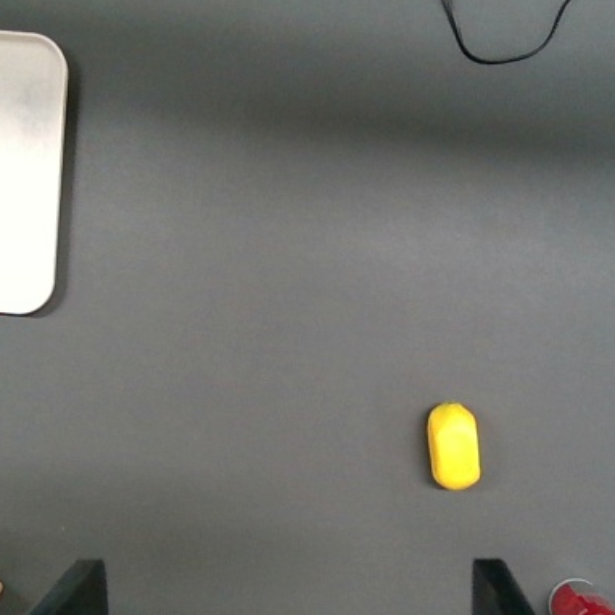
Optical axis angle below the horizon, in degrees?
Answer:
Roughly 88 degrees
